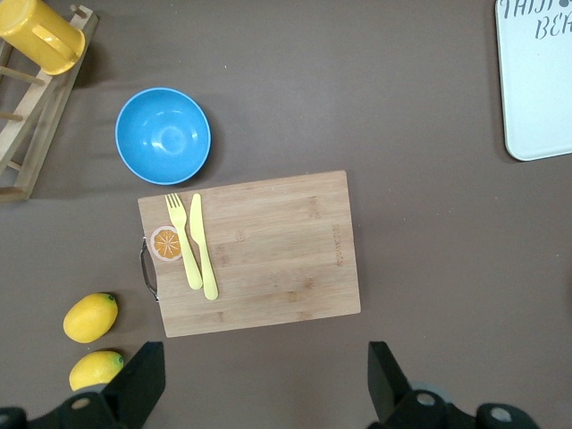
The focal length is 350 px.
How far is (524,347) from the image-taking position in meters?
0.600

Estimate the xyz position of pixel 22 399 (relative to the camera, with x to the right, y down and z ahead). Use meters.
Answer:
(-0.464, 0.317, 0.601)

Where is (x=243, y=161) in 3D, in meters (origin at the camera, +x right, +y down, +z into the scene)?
(-0.071, -0.090, 0.547)

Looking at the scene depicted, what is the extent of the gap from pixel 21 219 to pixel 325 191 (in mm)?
493

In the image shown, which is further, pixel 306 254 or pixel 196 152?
pixel 306 254

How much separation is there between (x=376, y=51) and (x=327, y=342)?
478 mm

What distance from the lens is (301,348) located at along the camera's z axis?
1.949ft

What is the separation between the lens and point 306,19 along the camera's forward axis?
0.516 m

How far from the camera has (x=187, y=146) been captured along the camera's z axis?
52.5 cm

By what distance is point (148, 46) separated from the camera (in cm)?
51.8

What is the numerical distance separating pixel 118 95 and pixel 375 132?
15.84 inches

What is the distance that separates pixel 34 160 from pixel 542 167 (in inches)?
31.37

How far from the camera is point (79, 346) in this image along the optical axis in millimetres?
588

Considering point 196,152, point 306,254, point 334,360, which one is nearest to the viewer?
point 196,152

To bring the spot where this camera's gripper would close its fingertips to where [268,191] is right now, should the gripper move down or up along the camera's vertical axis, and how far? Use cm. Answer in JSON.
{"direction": "up", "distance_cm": 10.4}

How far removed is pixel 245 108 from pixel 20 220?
1.334 feet

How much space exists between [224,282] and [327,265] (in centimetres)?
16.9

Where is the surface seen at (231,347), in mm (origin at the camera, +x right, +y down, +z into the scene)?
(-98, 221, 592)

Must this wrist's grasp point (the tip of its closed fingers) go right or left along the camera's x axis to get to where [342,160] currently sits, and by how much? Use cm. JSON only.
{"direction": "right", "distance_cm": 9.5}

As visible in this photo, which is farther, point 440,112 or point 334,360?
point 334,360

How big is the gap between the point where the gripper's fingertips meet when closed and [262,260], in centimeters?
39.4

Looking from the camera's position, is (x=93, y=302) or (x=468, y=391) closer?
(x=93, y=302)

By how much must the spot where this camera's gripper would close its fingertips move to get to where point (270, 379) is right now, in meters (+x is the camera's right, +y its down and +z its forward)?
(-0.022, 0.219, 0.438)

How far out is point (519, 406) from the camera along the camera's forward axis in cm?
61.6

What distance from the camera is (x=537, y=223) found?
56.7 centimetres

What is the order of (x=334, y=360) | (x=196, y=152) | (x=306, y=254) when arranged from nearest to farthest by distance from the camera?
(x=196, y=152), (x=306, y=254), (x=334, y=360)

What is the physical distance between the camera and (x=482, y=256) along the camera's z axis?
57.4 centimetres
